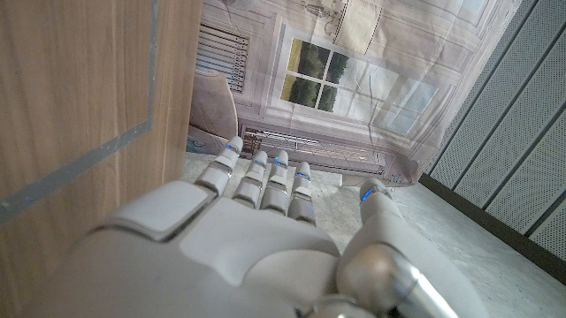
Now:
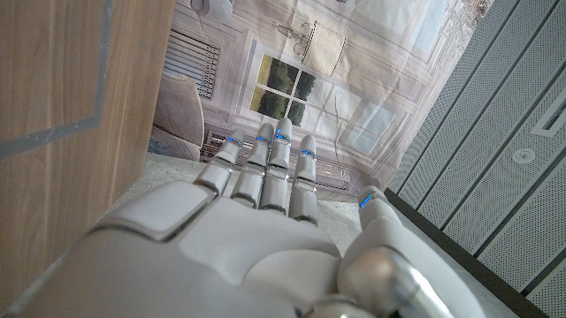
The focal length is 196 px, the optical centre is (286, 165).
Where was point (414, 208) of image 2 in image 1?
[449, 188]
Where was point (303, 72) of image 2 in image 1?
[335, 53]
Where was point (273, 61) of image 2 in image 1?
[303, 44]
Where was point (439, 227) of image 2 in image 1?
[480, 206]
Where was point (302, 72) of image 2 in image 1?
[333, 53]
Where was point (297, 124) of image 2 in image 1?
[329, 109]
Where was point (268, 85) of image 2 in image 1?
[299, 71]
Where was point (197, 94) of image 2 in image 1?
[229, 89]
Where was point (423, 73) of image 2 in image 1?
[471, 38]
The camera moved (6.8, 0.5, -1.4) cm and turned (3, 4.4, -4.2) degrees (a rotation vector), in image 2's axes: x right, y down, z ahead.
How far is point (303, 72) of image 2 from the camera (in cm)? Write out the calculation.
In image 1: (335, 53)
Lens distortion: small, but non-square pixels can throw off triangulation
Depth ≈ 63.3 cm
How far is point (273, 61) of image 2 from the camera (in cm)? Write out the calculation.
In image 1: (303, 44)
Lens distortion: small, but non-square pixels can throw off triangulation
Depth ≈ 60.5 cm
